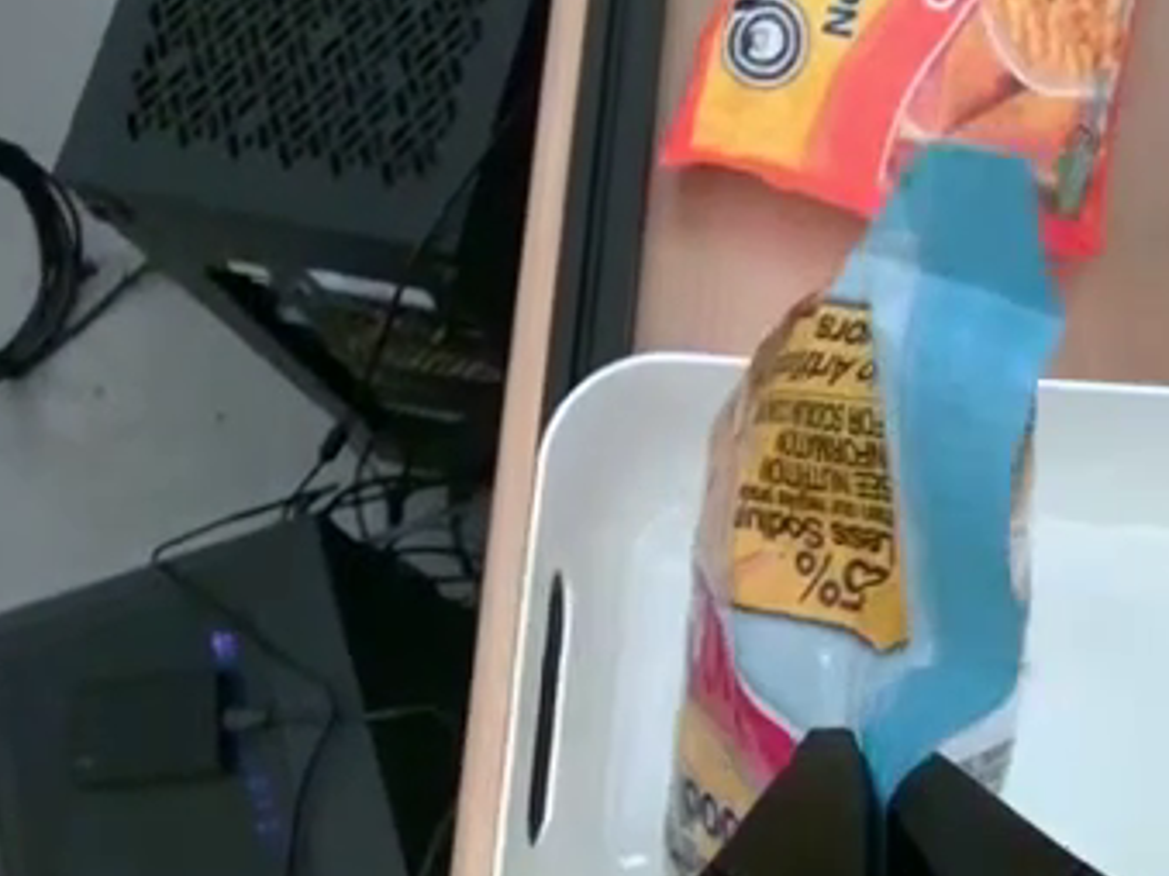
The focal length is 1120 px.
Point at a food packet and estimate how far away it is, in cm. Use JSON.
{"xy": [891, 43], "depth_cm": 28.6}
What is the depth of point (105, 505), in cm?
112.6
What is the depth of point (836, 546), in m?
0.105
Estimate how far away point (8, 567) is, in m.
1.118
